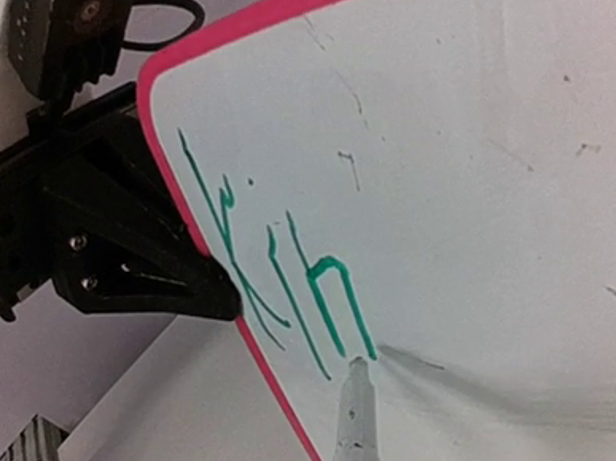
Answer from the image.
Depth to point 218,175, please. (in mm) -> The depth is 147 mm.
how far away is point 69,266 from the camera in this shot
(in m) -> Maybe 0.198 m.
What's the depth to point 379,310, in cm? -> It's about 12.7 cm away.
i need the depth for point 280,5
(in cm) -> It's about 10.0 cm away.
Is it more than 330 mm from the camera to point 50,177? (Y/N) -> N
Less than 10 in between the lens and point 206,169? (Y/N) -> Y
